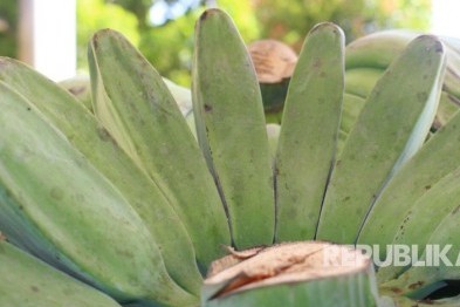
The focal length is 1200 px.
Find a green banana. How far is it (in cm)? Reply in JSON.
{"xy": [157, 140], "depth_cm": 75.2}
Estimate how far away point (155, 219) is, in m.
0.712
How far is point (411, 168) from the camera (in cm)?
75.0
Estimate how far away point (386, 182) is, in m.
0.752
